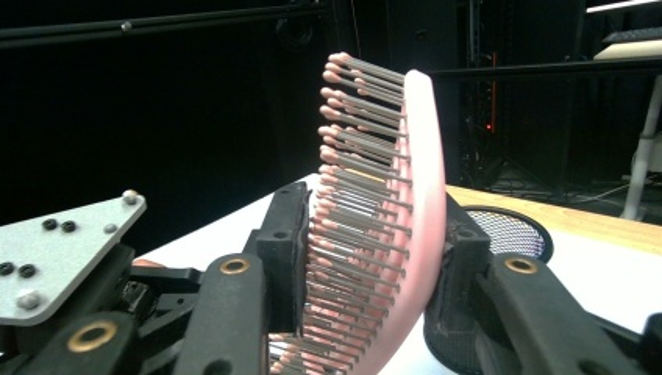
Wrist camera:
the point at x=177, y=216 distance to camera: 48.9 in.
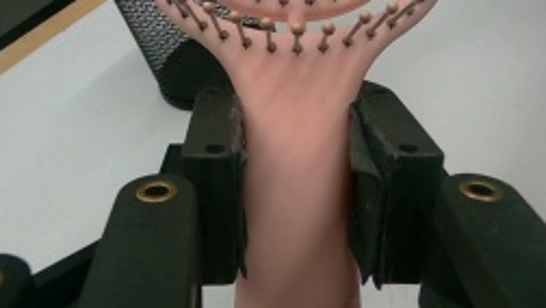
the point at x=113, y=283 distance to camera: 2.2 in.
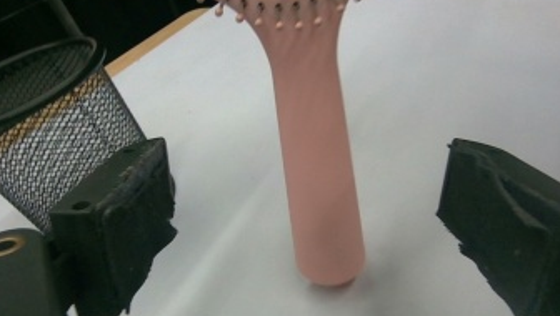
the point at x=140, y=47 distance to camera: 21.3 in.
